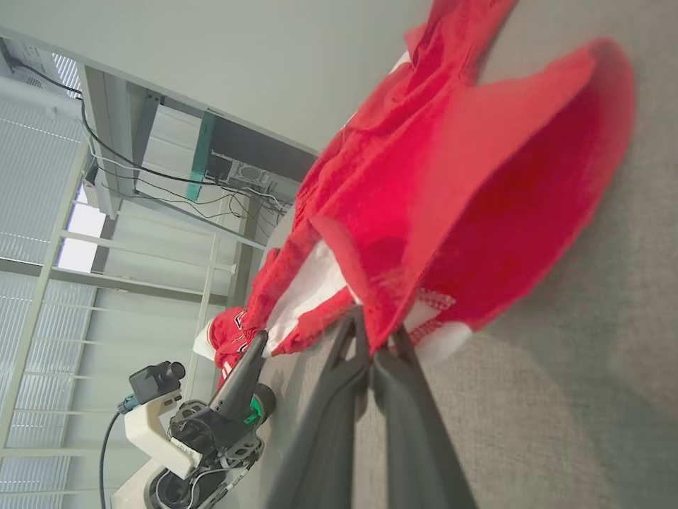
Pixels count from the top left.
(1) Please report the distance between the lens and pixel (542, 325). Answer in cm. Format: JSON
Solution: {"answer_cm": 13.6}
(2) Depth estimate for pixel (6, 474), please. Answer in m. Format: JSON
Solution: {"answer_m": 1.487}
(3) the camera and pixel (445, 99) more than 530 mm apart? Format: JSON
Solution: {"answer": false}
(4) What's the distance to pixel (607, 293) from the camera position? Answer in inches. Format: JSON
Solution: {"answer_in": 4.6}
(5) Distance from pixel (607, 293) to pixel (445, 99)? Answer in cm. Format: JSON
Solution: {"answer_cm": 15.9}
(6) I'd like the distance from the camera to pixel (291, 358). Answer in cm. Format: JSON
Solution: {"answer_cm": 38.3}
